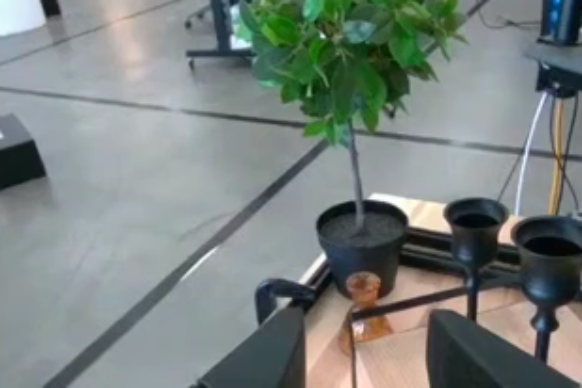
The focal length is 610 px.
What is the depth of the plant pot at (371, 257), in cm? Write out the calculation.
Actual size ≈ 9.8 cm
Opposite edges: (323, 248), (400, 248)
Size in pixels = 400 - 323 = 77 px
Depth = focal length × actual size / size in pixels = 610 × 9.8 / 77 = 77.6 cm
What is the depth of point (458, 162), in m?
3.052
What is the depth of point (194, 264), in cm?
247.0
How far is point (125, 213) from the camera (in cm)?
287.1
